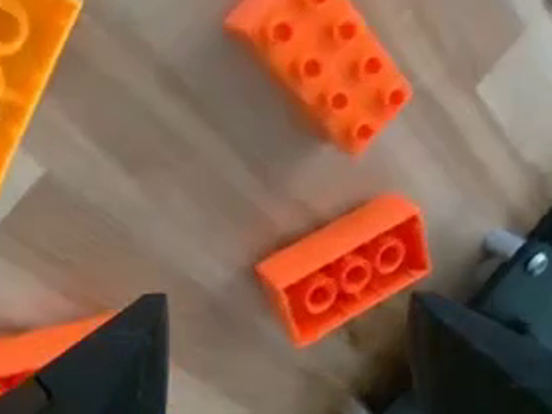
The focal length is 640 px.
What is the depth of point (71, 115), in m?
0.200
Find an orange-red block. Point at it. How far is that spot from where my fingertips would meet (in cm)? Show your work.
Where the fingertips would meet: pixel (293, 318), depth ≈ 10.9 cm
Orange-red block: pixel (361, 259), depth ≈ 24.6 cm
Ahead = object depth - fingertip depth = 24.6 - 10.9 = 13.7 cm
Right of the fingertips ≈ 4.0 cm
Down from the fingertips ≈ 0.1 cm
Distance = sqrt(ahead^2 + right^2 + down^2) = sqrt(13.7^2 + 4.0^2 + 0.1^2) = 14.3 cm
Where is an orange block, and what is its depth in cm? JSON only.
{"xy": [6, 10], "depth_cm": 16.3}
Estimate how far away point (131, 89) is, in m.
0.205
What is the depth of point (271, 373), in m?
0.277
